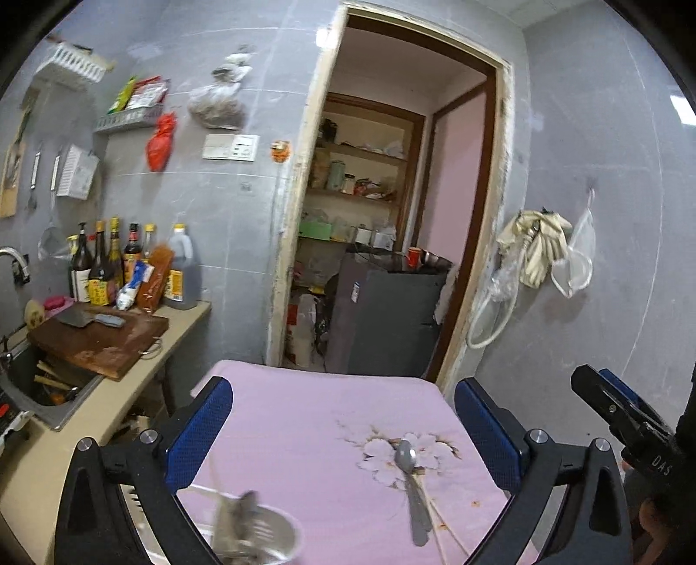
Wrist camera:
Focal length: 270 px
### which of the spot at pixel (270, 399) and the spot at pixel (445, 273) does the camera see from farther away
spot at pixel (445, 273)

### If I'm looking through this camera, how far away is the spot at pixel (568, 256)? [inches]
21.6

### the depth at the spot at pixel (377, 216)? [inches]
84.8

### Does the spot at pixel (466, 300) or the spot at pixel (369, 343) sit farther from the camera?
spot at pixel (369, 343)

